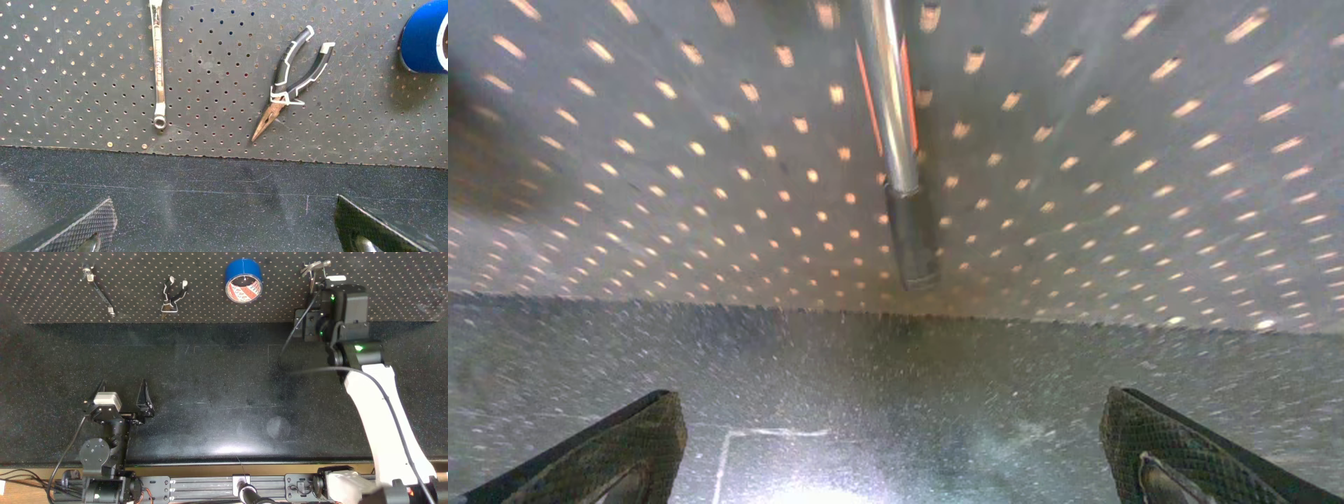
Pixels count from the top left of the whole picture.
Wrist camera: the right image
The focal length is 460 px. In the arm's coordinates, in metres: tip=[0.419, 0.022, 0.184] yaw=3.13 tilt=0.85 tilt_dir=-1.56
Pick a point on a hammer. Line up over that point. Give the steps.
Hammer: at (899, 154)
Going straight down, the gripper lands at: (900, 413)
Offset right in the picture ≈ -0.001 m
Offset up in the picture ≈ 0.076 m
Picture right, in the arm's axes = (cos(yaw), sin(yaw)) = (cos(3.13), sin(3.13)) = (-1.000, 0.012)
Picture up, in the arm's axes = (-sin(yaw), cos(yaw)) = (-0.012, -1.000)
Move = offset right * picture right + offset up * picture up = -0.001 * (-1.000, 0.012) + 0.076 * (-0.012, -1.000) = (0.000, -0.076) m
Goal = tip + move = (0.419, 0.022) + (0.000, -0.076) = (0.419, -0.054) m
Distance to move = sqrt(0.000^2 + (-0.076)^2) = 0.076 m
Lined up already (within 0.02 m)? 0.076 >= 0.02, so no
